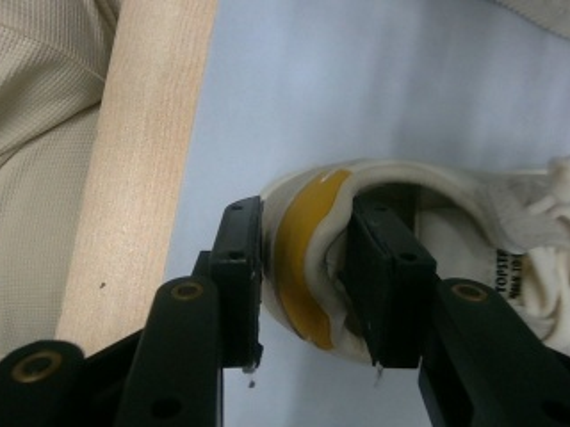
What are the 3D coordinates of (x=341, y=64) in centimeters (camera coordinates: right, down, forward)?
(2.2, -6.0, 15.6)

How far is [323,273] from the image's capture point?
0.09 metres

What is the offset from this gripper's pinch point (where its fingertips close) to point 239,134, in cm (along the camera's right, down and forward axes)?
(-2.2, -3.8, 4.1)

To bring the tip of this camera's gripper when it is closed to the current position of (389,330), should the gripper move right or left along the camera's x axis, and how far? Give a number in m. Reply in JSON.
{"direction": "right", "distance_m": 0.017}

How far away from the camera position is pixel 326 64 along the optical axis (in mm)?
156

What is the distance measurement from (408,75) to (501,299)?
0.12 metres

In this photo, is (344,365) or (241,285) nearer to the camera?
(241,285)

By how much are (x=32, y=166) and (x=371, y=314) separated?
0.709ft

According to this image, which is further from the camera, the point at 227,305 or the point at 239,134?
the point at 239,134

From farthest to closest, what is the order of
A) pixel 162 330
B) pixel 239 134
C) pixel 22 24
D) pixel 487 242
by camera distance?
pixel 22 24 > pixel 239 134 > pixel 487 242 > pixel 162 330

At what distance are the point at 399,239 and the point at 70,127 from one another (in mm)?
219

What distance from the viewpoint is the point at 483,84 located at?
0.535 ft

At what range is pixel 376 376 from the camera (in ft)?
0.54

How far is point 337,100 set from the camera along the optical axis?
15.7 centimetres

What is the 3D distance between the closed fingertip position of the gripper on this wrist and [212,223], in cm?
5.3

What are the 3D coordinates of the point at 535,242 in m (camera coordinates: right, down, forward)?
(0.069, 0.008, 0.110)

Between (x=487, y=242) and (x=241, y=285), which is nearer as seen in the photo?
(x=241, y=285)

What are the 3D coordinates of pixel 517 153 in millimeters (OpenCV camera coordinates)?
(97, -25, 166)

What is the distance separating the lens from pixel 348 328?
95 millimetres

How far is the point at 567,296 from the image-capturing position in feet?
0.36

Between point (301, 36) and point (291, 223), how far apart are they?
92 millimetres

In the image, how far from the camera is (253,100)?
15.3 cm

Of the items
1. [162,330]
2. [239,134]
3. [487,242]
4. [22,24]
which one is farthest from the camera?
[22,24]

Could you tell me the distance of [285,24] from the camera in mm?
153

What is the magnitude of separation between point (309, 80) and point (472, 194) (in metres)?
0.08

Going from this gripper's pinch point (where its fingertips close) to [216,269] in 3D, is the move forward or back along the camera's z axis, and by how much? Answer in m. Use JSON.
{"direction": "back", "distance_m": 0.037}

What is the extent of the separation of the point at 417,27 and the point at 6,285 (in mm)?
251
